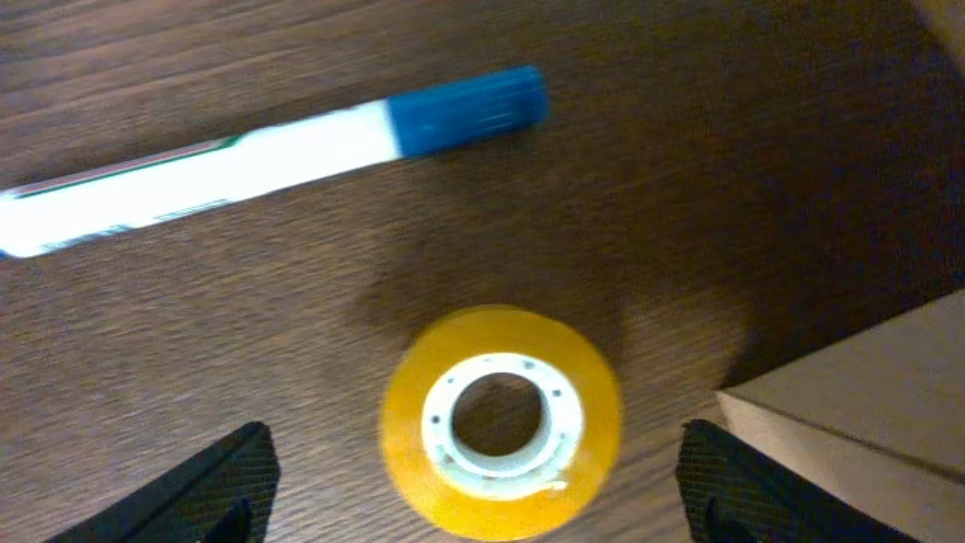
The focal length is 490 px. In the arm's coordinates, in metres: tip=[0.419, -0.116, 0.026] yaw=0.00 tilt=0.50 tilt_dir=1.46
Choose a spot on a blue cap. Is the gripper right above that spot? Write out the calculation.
Blue cap: at (447, 115)
Going straight down, the gripper lands at: (470, 402)
Gap right in the image ≈ -0.007 m
Gap up in the image ≈ 0.073 m
Image right, in the arm's axes = (cos(yaw), sin(yaw)) = (cos(0.00), sin(0.00)) = (1.000, 0.000)
Image up, in the arm's axes = (-sin(yaw), cos(yaw)) = (0.000, 1.000)
Move = gap right × image right + gap up × image up = -0.007 × (1.000, 0.000) + 0.073 × (0.000, 1.000) = (-0.007, 0.073) m
New position = tip + move = (0.419, -0.116) + (-0.007, 0.073) = (0.412, -0.043) m
Length of the move = √((-0.007)² + 0.073²) = 0.073 m
Lined up (within 0.02 m)? 0.073 ≥ 0.02, so no
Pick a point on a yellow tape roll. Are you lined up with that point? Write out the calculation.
Yellow tape roll: at (498, 498)
Going straight down, the gripper lands at: (470, 402)
Gap right in the image ≈ 0.006 m
Gap up in the image ≈ -0.018 m
Image right, in the arm's axes = (cos(yaw), sin(yaw)) = (cos(0.00), sin(0.00)) = (1.000, 0.000)
Image up, in the arm's axes = (-sin(yaw), cos(yaw)) = (0.000, 1.000)
Move = gap right × image right + gap up × image up = 0.006 × (1.000, 0.000) + (-0.018) × (0.000, 1.000) = (0.006, -0.018) m
New position = tip + move = (0.419, -0.116) + (0.006, -0.018) = (0.425, -0.134) m
Length of the move = √(0.006² + (-0.018)²) = 0.019 m
Lined up (within 0.02 m)? 0.019 < 0.02, so yes
